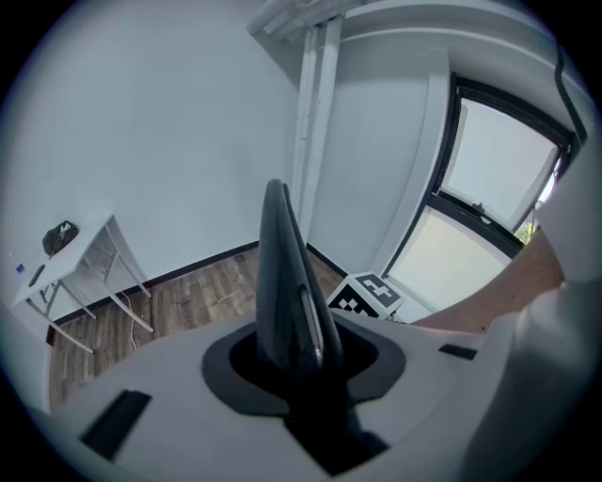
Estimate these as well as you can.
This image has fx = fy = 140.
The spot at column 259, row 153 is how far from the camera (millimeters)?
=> Depth: 1077 millimeters.
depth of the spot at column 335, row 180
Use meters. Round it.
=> Its depth is about 1.06 meters.
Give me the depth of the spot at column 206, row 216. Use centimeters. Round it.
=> Depth: 105 centimeters.
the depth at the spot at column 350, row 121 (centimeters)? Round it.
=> 78 centimeters.
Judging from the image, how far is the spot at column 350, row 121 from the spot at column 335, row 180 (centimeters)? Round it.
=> About 44 centimeters apart.
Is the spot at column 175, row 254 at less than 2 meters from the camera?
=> yes
